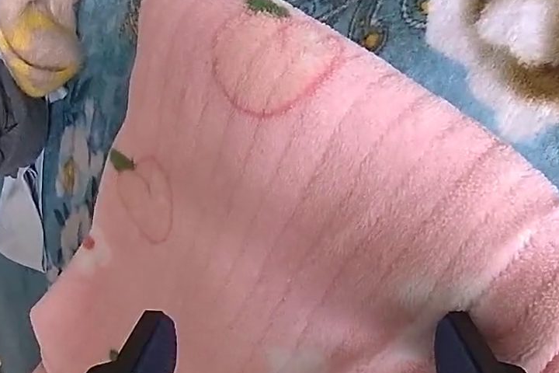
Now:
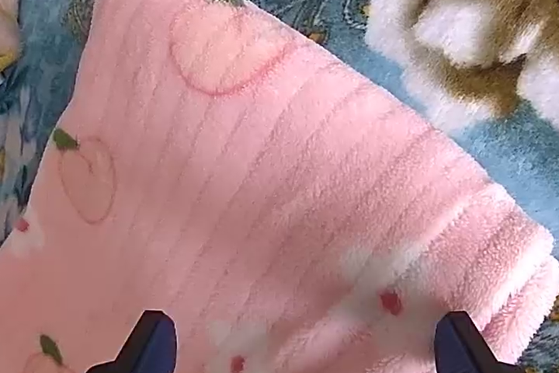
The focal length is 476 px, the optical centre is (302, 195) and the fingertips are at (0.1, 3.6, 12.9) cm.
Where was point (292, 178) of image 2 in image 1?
[346, 205]
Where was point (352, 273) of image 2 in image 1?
[411, 308]
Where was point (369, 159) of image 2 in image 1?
[426, 184]
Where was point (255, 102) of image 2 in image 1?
[304, 123]
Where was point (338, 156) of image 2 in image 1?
[394, 181]
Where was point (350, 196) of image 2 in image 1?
[406, 225]
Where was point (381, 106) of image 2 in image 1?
[439, 123]
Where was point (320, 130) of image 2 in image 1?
[373, 152]
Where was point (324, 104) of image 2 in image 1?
[376, 123]
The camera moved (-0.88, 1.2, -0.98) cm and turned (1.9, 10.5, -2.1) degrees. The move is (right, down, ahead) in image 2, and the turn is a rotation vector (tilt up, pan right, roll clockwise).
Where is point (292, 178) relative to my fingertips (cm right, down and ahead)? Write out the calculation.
Same point in image 1: (346, 205)
Lens distortion: small
With the camera's turn undone = (346, 205) rotated by (-1.9, -10.5, 2.1) degrees = (258, 221)
Disparity in y = 221 − 178 = 43 px
Pixels from centre = 221 − 195 = 26 px
Depth = (focal length × move down − pixels from centre × move ahead) ÷ disparity = (476 × 1.2 − 26 × (-0.98)) ÷ 43 = (571.2 − (-25.48)) ÷ 43 = 596.68 ÷ 43 = 13.9 cm
Right of the camera = (x − centre x) × depth ÷ focal length = (292 − 302) × 13.9 ÷ 476 = -0.3 cm
Down from the camera = (y − centre y) × depth ÷ focal length = (178 − 195) × 13.9 ÷ 476 = -0.5 cm
Offset = (right, down, depth) − fingertips = (-0.3, -0.5, 13.9) − (0.1, 3.6, 12.9) = (-0.4, -4.1, 1.0) cm
Would the fingertips close on that exact spot? no
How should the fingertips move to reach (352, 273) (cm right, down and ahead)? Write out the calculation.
Same point in image 1: (411, 308)
Lens distortion: too large to triangulate
Depth ≈ 13.8 cm
Right of the camera = (x − centre x) × depth ÷ focal length = (352 − 302) × 13.8 ÷ 476 = 1.4 cm
Down from the camera = (y − centre y) × depth ÷ focal length = (273 − 195) × 13.8 ÷ 476 = 2.3 cm
Offset = (right, down, depth) − fingertips = (1.4, 2.3, 13.8) − (0.1, 3.6, 12.9) = (1.3, -1.3, 0.9) cm
Would the fingertips close on that exact spot? maybe
